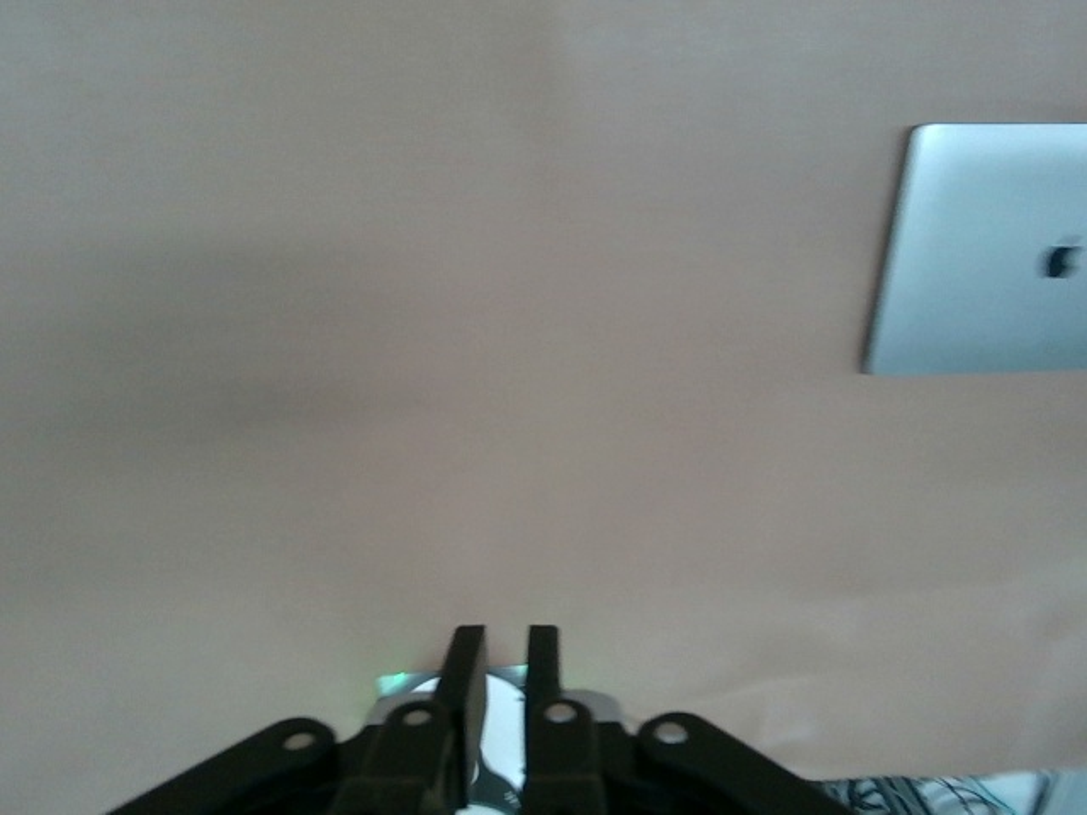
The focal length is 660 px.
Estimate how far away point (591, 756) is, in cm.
10.4
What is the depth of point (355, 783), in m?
0.094
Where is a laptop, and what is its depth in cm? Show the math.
Position in the image: (982, 296)
Edges: (975, 124), (975, 370)
Apparent size = 370 − 124 = 246 px
Actual size ≈ 21.5 cm
Distance from the camera = focal length × actual size ÷ apparent size = 660 × 21.5 ÷ 246 = 57.7 cm
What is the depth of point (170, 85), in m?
0.455
